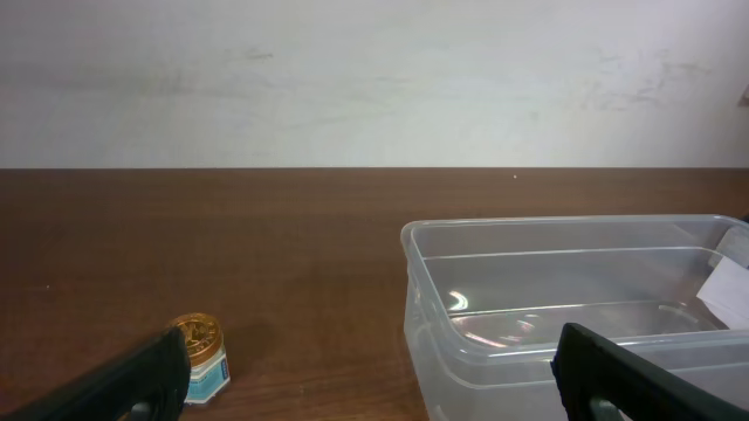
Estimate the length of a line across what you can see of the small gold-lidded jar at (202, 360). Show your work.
Actual size ≈ 6.0 cm
Edges: (193, 314), (210, 399)
Size in the image = sqrt((210 - 193)^2 + (399 - 314)^2) = 87 px
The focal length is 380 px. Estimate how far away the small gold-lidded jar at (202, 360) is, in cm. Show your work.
Distance from the camera = focal length * actual size / size in the image = 380 * 6.0 / 87 = 26.2 cm
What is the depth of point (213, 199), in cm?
50.6
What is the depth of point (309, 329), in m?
0.32
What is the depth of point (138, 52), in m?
0.50
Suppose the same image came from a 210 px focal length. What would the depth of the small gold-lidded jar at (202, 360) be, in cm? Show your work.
Distance from the camera = focal length * actual size / size in the image = 210 * 6.0 / 87 = 14.5 cm
